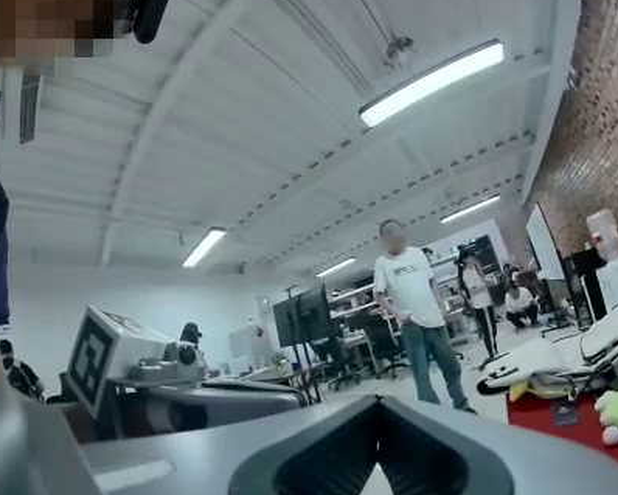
What's the range from the camera to the spot at pixel <444, 166>?
=> 3.06 m
I need to know which is nearer the camera, the spot at pixel <443, 163> or the spot at pixel <368, 211>.
=> the spot at pixel <443, 163>
Work out how far the spot at pixel <553, 123> is from the camera's viewpoint.
=> 1.49 m
I want to know how far the spot at pixel <575, 242> is from the spot at pixel <444, 166>.
=> 2.18 m
Compute the depth of the spot at pixel <575, 242> in camera coordinates.
=> 1.77 m
Please report the distance between the lens and the spot at pixel <552, 346>.
=> 0.36 m
